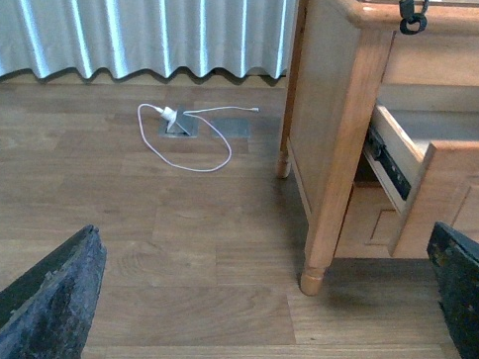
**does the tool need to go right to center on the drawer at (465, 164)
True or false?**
True

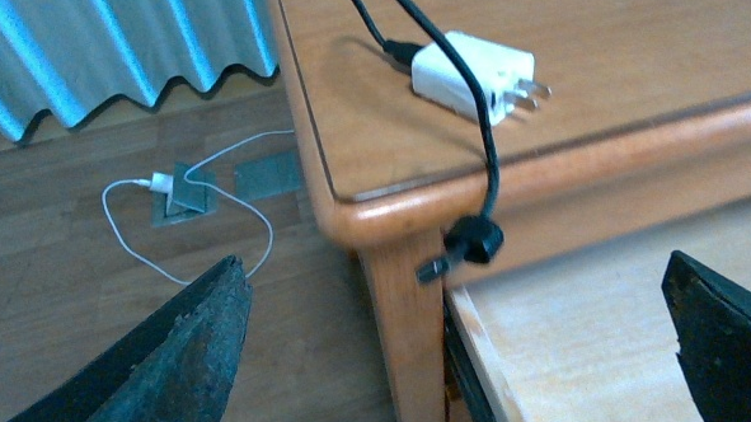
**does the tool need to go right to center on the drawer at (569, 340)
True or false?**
True

